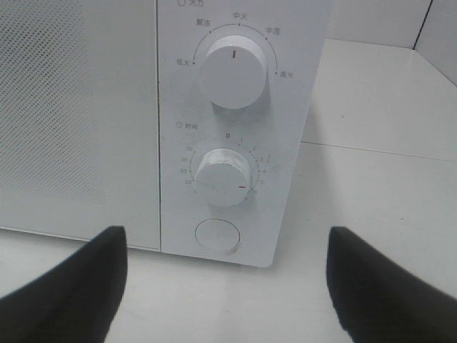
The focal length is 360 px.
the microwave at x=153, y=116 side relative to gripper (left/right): left
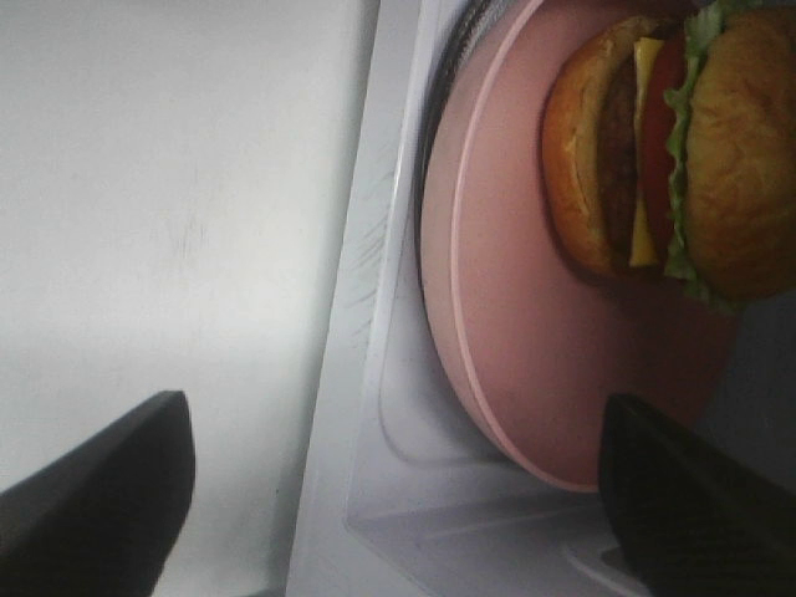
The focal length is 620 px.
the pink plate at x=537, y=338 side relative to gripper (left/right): right
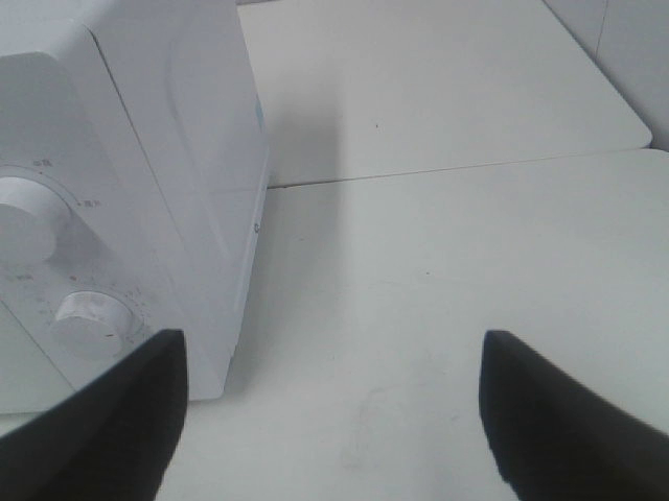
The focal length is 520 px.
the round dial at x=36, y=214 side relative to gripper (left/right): left
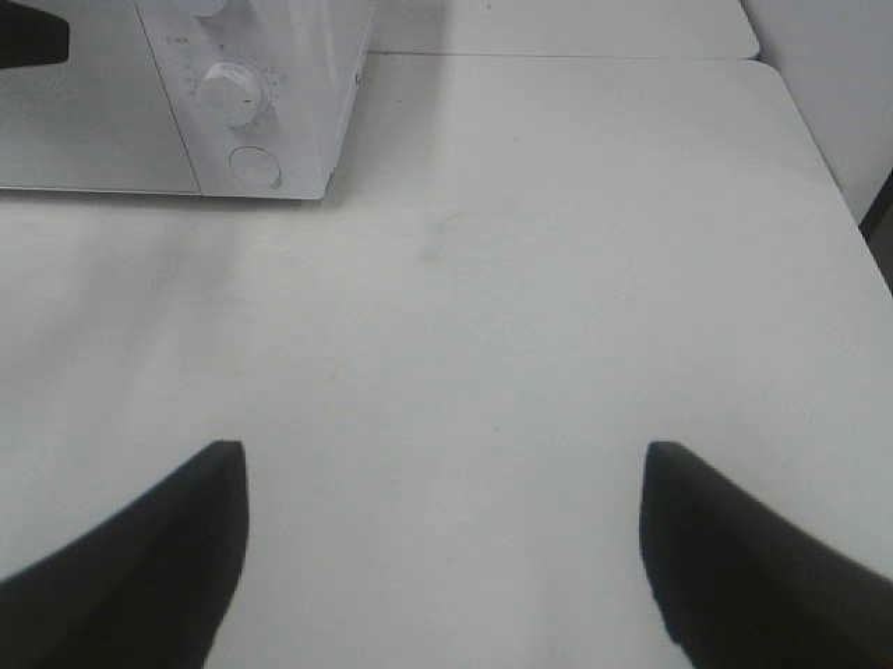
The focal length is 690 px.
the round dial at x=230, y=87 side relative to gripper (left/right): left
